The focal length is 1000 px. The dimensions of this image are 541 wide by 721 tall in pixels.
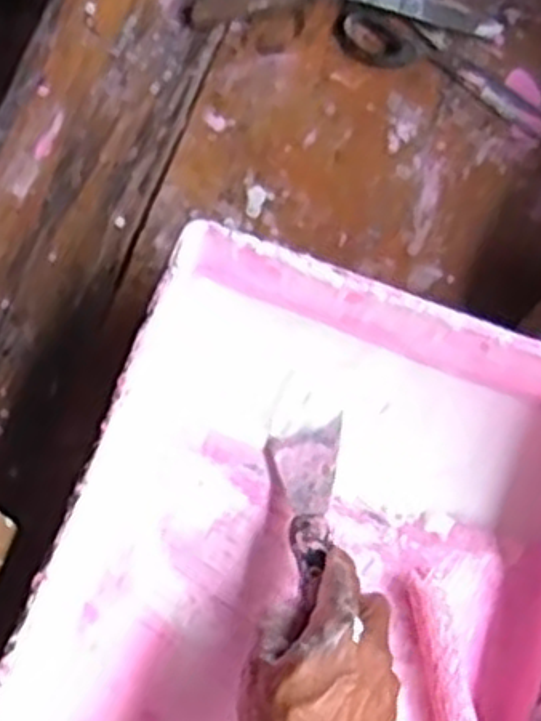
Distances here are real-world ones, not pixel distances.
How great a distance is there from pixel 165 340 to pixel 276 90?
0.211 meters

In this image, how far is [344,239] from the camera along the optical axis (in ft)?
2.231

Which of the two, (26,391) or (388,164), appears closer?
(26,391)

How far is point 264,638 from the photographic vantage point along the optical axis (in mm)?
477

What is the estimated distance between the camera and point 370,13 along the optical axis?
0.724m

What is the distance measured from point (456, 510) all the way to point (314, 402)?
0.107 meters

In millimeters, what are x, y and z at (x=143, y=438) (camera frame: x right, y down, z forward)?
(-75, 46, 579)

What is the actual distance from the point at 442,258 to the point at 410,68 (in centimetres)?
13.8

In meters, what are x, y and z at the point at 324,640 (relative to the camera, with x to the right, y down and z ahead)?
(0.025, 0.131, 0.457)

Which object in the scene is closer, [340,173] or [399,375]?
[399,375]

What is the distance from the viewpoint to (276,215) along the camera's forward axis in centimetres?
68.0

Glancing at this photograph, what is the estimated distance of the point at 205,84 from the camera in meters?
0.706

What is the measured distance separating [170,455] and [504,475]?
20.4 cm

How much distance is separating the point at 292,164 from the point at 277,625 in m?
0.335

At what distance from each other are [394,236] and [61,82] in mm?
247

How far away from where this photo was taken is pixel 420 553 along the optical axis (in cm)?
57.9

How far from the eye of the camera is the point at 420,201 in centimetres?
69.3

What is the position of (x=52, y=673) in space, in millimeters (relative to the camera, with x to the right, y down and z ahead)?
(-118, 170, 517)

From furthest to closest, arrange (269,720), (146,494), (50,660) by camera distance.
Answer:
(146,494) → (50,660) → (269,720)

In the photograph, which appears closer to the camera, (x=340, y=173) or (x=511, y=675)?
(x=511, y=675)

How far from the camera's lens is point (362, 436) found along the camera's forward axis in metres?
0.609

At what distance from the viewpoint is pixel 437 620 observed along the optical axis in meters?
0.546

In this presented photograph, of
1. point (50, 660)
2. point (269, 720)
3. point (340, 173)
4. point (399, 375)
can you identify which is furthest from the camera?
point (340, 173)
